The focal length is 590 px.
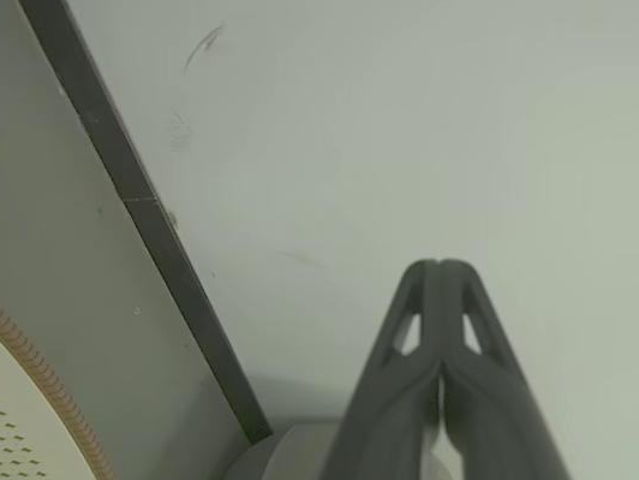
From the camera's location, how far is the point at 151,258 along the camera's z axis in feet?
2.511

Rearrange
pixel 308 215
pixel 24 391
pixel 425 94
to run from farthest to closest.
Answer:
pixel 308 215
pixel 425 94
pixel 24 391

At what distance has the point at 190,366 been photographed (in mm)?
830

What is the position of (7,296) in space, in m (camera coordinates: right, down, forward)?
(-0.269, 0.048, 0.587)

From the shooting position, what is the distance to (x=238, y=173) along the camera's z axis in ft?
2.182

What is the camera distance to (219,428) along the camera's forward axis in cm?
88.1

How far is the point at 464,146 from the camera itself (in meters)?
0.566

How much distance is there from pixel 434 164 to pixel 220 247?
29.0cm

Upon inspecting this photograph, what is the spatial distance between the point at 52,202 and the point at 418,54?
38.6 centimetres

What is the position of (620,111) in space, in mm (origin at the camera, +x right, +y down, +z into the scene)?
(273, -117, 490)

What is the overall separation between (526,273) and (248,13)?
1.268 ft

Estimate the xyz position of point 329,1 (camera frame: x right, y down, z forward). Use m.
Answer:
(0.009, -0.210, 0.513)

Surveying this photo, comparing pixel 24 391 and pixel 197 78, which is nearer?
pixel 24 391

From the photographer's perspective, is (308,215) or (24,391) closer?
(24,391)

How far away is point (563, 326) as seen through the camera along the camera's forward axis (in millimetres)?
630

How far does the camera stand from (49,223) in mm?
629

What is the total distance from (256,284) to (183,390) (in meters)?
0.173

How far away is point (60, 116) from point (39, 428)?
1.057 feet

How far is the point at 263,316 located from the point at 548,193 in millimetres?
407

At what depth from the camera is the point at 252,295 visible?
784mm

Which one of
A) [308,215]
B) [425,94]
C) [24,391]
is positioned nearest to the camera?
[24,391]

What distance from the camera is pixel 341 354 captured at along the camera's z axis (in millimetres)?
810
